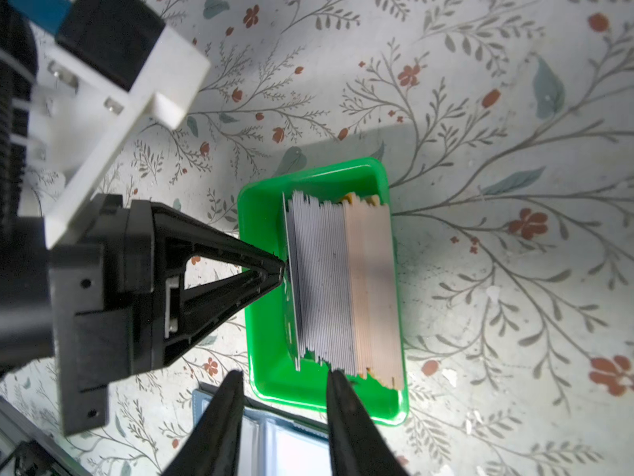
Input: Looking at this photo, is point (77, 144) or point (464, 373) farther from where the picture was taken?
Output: point (464, 373)
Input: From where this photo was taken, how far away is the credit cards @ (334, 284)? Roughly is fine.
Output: about 15 cm
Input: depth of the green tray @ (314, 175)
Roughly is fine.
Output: about 16 cm
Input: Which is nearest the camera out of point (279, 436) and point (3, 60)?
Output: point (3, 60)
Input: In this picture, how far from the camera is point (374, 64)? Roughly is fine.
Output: about 18 cm
